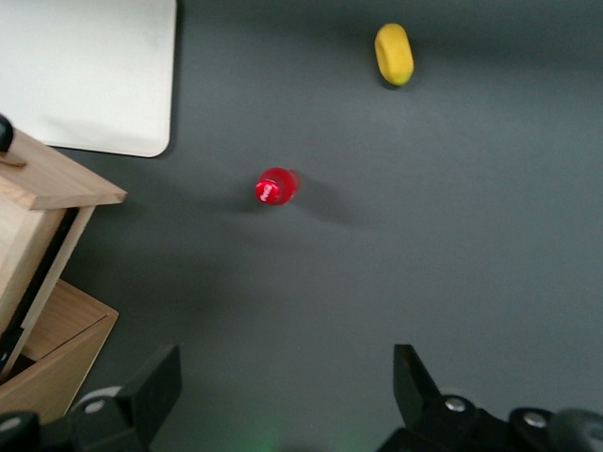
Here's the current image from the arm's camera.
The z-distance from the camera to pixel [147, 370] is 12.1 cm.
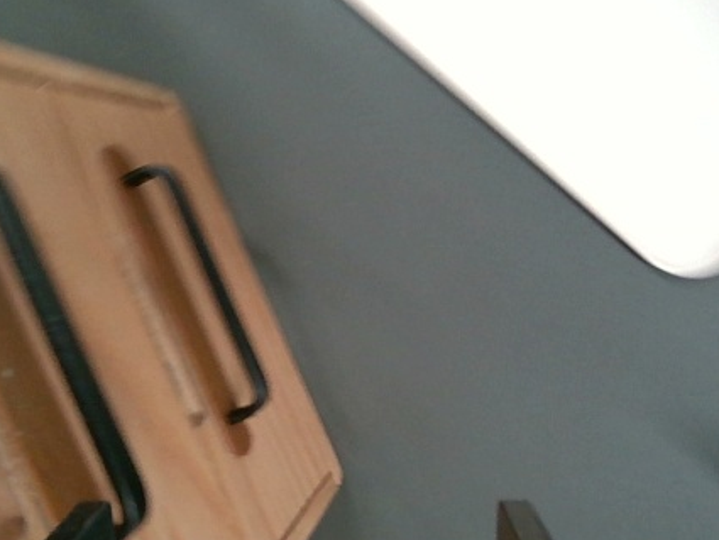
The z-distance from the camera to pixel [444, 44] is 47.1 cm.
